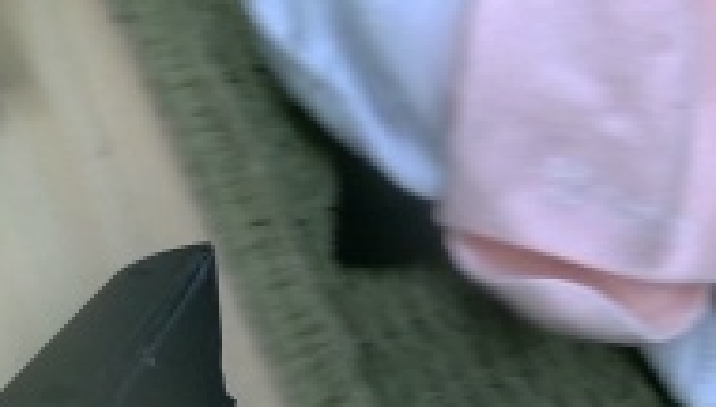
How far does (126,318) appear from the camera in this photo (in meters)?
0.081

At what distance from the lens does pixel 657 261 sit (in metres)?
0.203

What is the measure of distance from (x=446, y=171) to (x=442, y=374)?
2.58 inches

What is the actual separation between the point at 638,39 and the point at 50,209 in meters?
0.191

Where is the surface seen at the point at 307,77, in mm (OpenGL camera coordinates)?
(-14, 35, -235)

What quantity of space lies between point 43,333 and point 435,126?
14.2 cm

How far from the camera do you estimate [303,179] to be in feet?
0.851

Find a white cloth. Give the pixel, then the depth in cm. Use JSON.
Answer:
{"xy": [367, 28], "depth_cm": 22.9}

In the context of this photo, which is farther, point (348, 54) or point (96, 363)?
point (348, 54)

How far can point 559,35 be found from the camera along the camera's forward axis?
0.202 meters

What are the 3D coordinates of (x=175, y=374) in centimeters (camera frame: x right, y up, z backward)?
(-1.8, -1.7, -8.1)

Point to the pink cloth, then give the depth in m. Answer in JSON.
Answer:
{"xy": [657, 92], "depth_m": 0.205}

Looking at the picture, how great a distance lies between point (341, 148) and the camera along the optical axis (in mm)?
257

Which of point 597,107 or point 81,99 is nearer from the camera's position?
point 597,107

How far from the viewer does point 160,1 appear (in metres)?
0.162

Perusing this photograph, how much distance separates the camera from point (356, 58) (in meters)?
0.235

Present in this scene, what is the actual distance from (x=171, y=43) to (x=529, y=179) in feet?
0.311

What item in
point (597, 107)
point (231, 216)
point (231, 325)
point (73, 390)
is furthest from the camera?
point (231, 325)

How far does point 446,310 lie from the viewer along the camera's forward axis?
0.797 feet
